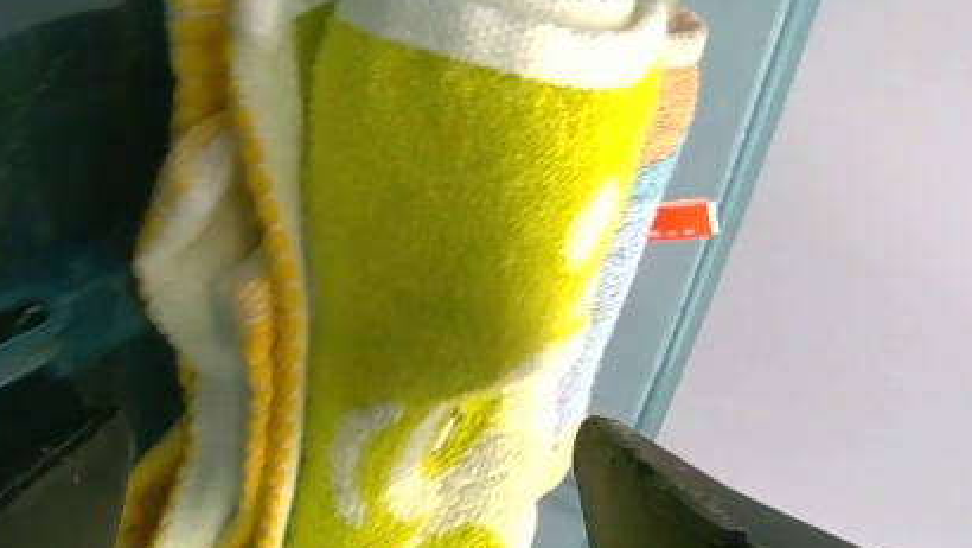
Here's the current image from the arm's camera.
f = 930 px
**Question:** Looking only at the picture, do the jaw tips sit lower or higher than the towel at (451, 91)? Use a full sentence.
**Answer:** The jaw tips are lower in the picture.

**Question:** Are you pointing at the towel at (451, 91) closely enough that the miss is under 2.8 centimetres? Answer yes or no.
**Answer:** No.

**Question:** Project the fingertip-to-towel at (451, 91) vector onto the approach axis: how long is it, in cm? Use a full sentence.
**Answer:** Ignoring sideways offset, the towel at (451, 91) is ahead of the fingertips along the approach axis by 1.7 centimetres.

